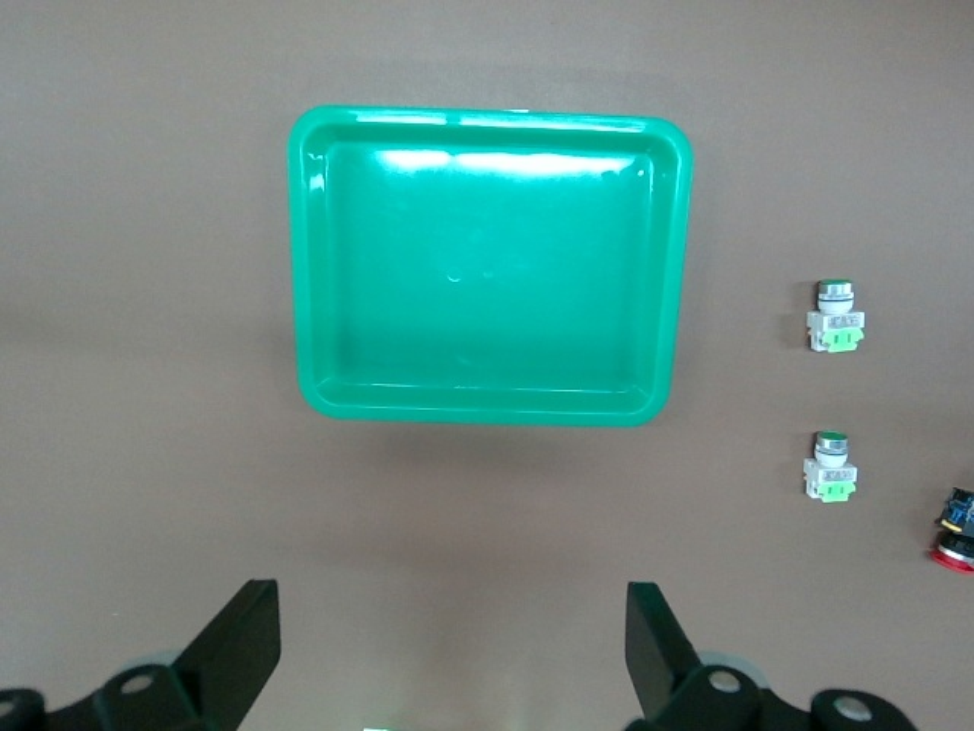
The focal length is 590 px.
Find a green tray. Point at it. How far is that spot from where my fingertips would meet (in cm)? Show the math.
Where the fingertips would meet: at (454, 595), depth ≈ 16.4 cm
Green tray: at (489, 258), depth ≈ 52.5 cm
Ahead = object depth - fingertip depth = 52.5 - 16.4 = 36.1 cm
Right of the fingertips ≈ 0.8 cm
Down from the fingertips ≈ -16.3 cm
Straight-line distance = √(ahead² + right² + down²) = √(36.1² + 0.8² + (-16.3)²) = 39.6 cm
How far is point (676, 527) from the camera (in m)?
0.603
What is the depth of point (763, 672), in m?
0.656
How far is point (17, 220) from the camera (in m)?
0.512
